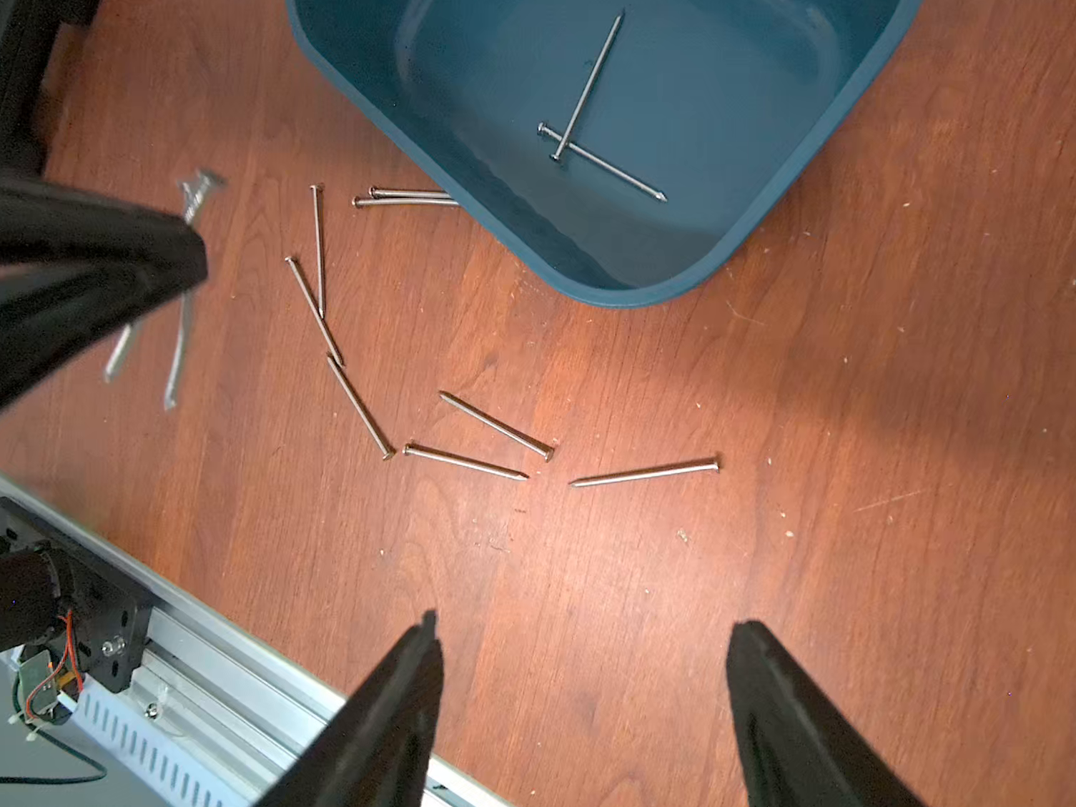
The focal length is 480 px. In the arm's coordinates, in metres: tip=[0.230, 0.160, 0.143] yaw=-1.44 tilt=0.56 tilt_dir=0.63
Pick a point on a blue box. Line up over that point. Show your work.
Blue box: pixel (349, 41)
Where the gripper would land: (677, 503)
Gap right in the picture ≈ -0.153 m
Gap up in the picture ≈ 0.207 m
Picture right, in the arm's axes = (cos(yaw), sin(yaw)) = (cos(-1.44), sin(-1.44)) = (0.130, -0.991)
Picture up, in the arm's axes = (-sin(yaw), cos(yaw)) = (0.991, 0.130)
Move = gap right × picture right + gap up × picture up = -0.153 × (0.130, -0.991) + 0.207 × (0.991, 0.130) = (0.185, 0.179) m
New position = tip + move = (0.230, 0.160) + (0.185, 0.179) = (0.415, 0.339) m
Distance to move = √(0.185² + 0.179²) = 0.257 m
Lined up to begin with (within 0.02 m)? 0.257 ≥ 0.02, so no
